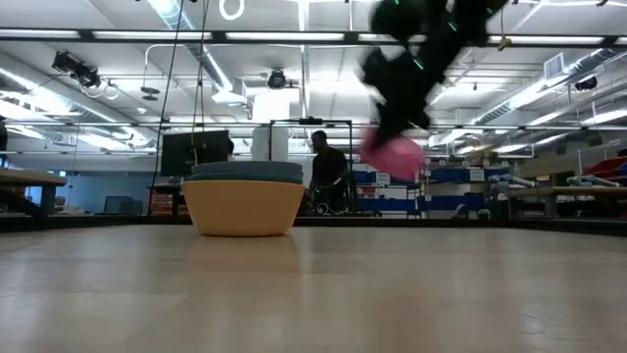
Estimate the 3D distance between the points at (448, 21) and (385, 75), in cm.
12.3
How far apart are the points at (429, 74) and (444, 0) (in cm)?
9.6
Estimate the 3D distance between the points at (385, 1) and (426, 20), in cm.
6.0
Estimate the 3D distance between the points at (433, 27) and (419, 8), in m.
0.03
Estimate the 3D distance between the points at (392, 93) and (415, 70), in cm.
8.4
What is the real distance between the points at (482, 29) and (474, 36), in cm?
1.2
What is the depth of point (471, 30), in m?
0.41
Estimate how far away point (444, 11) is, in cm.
43.2
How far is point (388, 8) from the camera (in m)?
0.43
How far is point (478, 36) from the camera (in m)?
0.41
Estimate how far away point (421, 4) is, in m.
0.42
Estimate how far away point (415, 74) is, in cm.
42.4
